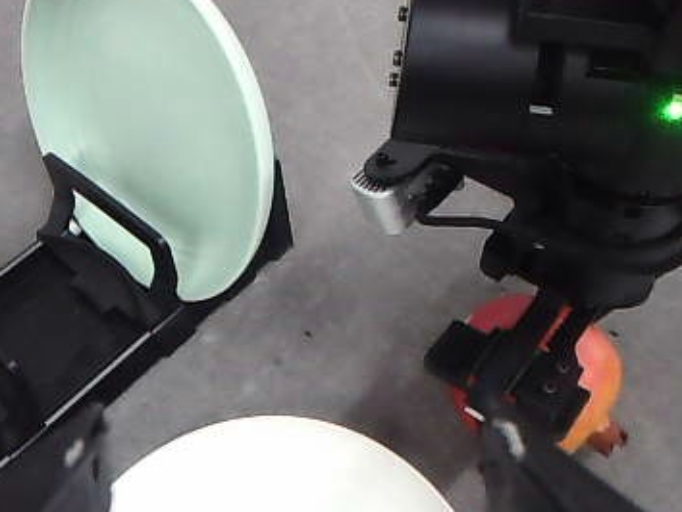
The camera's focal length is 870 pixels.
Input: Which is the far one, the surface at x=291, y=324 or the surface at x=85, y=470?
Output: surface at x=291, y=324
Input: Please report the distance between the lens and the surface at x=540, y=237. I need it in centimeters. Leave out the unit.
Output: 34.7
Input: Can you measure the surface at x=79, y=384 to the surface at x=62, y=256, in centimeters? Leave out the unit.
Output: 8.6
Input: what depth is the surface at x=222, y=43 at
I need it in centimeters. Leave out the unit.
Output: 39.4
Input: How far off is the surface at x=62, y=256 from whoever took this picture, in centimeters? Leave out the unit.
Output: 51.9
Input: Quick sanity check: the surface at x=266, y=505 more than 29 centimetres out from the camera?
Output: yes
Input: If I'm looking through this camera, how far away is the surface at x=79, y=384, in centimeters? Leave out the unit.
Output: 47.4
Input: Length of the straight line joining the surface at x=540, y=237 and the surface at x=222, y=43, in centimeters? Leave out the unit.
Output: 16.7
